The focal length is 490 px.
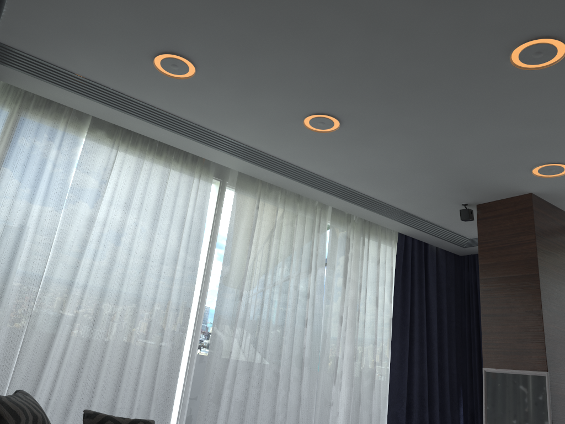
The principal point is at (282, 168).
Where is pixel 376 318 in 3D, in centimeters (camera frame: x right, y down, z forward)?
(92, 148, 481)

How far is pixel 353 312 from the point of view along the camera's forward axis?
4.71m

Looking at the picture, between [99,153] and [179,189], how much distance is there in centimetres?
69

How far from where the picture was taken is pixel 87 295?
11.2ft

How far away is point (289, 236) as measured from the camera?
446 centimetres

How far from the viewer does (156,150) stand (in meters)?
3.99

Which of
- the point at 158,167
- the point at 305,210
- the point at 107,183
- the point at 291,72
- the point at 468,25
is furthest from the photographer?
the point at 305,210

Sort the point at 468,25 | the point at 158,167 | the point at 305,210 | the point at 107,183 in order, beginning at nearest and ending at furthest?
the point at 468,25, the point at 107,183, the point at 158,167, the point at 305,210

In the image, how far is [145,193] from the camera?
3.79m

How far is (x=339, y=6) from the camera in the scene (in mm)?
2264

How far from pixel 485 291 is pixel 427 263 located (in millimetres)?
1546

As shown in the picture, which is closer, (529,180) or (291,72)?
(291,72)

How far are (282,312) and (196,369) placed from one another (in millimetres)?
834

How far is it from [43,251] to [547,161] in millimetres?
3515

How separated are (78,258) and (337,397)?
101 inches

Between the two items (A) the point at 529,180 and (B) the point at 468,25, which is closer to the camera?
(B) the point at 468,25

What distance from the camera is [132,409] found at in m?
3.34

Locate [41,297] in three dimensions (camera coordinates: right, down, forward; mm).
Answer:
(-1579, 846, 3187)

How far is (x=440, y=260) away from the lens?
18.6 feet

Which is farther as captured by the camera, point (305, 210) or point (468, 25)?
point (305, 210)

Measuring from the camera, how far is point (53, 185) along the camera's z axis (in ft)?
11.3

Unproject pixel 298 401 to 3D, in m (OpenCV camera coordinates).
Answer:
(0.14, 1.94, 4.06)

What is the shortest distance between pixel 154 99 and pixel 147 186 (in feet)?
2.77
